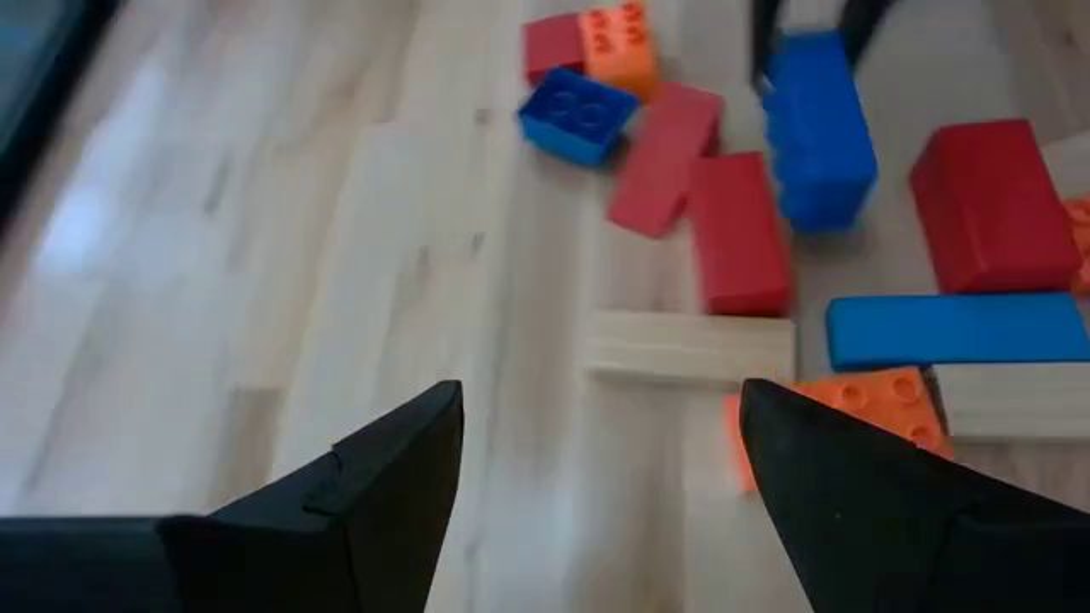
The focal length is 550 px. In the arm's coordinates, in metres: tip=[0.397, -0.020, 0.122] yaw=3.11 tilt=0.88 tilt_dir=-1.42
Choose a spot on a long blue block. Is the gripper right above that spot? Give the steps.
Long blue block: pixel (891, 331)
Spot straight below the gripper: (642, 505)
Error right in the picture ≈ 0.092 m
Error up in the picture ≈ 0.051 m
Picture right, in the arm's axes = (cos(yaw), sin(yaw)) = (cos(3.11), sin(3.11)) = (-1.000, 0.032)
Picture up, in the arm's axes = (-sin(yaw), cos(yaw)) = (-0.032, -1.000)
Move = error right × picture right + error up × picture up = 0.092 × (-1.000, 0.032) + 0.051 × (-0.032, -1.000) = (-0.094, -0.048) m
New position = tip + move = (0.397, -0.020) + (-0.094, -0.048) = (0.303, -0.068) m
Distance to move = √((-0.094)² + (-0.048)²) = 0.106 m
Lined up (within 0.02 m)? 0.106 ≥ 0.02, so no
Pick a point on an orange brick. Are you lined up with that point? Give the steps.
Orange brick: pixel (883, 397)
Spot straight below the gripper: (642, 505)
Error right in the picture ≈ 0.082 m
Error up in the picture ≈ 0.027 m
Picture right, in the arm's axes = (cos(yaw), sin(yaw)) = (cos(3.11), sin(3.11)) = (-1.000, 0.032)
Picture up, in the arm's axes = (-sin(yaw), cos(yaw)) = (-0.032, -1.000)
Move = error right × picture right + error up × picture up = 0.082 × (-1.000, 0.032) + 0.027 × (-0.032, -1.000) = (-0.083, -0.024) m
New position = tip + move = (0.397, -0.020) + (-0.083, -0.024) = (0.314, -0.044) m
Distance to move = √((-0.083)² + (-0.024)²) = 0.086 m
Lined up (within 0.02 m)? 0.086 ≥ 0.02, so no
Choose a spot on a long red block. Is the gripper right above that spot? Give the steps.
Long red block: pixel (993, 218)
Spot straight below the gripper: (642, 505)
Error right in the picture ≈ 0.128 m
Error up in the picture ≈ 0.081 m
Picture right, in the arm's axes = (cos(yaw), sin(yaw)) = (cos(3.11), sin(3.11)) = (-1.000, 0.032)
Picture up, in the arm's axes = (-sin(yaw), cos(yaw)) = (-0.032, -1.000)
Move = error right × picture right + error up × picture up = 0.128 × (-1.000, 0.032) + 0.081 × (-0.032, -1.000) = (-0.131, -0.077) m
New position = tip + move = (0.397, -0.020) + (-0.131, -0.077) = (0.266, -0.097) m
Distance to move = √((-0.131)² + (-0.077)²) = 0.152 m
Lined up (within 0.02 m)? 0.152 ≥ 0.02, so no
